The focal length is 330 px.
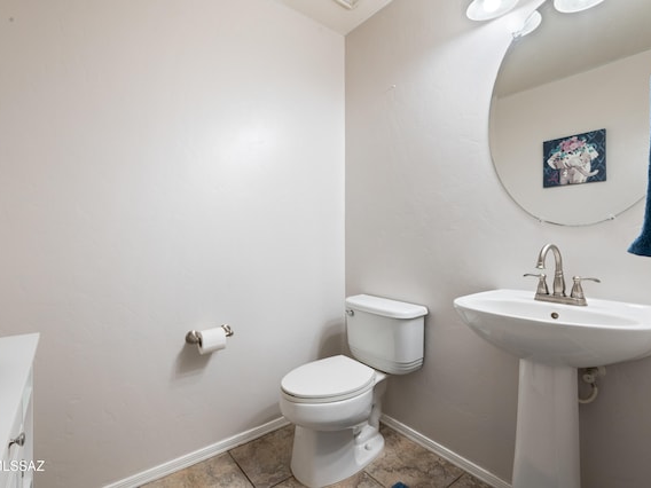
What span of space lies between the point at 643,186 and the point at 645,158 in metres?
0.09

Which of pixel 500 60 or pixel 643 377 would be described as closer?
pixel 643 377

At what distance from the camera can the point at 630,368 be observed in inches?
43.2

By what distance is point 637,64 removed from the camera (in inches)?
42.2

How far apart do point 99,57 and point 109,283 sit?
90cm

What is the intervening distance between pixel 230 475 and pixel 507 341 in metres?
1.29

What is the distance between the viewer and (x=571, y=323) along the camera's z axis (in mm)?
872

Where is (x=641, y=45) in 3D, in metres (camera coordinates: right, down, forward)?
(0.99, -0.63, 1.07)

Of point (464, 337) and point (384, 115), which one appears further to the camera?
point (384, 115)

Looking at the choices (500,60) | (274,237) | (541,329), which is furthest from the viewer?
(274,237)

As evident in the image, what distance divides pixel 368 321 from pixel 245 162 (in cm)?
102

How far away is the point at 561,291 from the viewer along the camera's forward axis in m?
1.15

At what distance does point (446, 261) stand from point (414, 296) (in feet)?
0.83

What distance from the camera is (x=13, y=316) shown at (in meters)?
1.12

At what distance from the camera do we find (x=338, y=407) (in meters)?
1.30

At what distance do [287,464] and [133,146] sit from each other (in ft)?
5.19

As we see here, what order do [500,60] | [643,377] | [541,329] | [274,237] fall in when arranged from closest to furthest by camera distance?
[541,329] → [643,377] → [500,60] → [274,237]

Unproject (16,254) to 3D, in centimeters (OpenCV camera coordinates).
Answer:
(-110, 4, 112)

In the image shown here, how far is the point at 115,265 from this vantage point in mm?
1305

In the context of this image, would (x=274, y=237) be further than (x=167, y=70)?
Yes

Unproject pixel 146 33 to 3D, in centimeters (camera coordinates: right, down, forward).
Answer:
(-77, -90, 136)

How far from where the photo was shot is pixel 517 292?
1.28m

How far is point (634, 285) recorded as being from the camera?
1075 millimetres
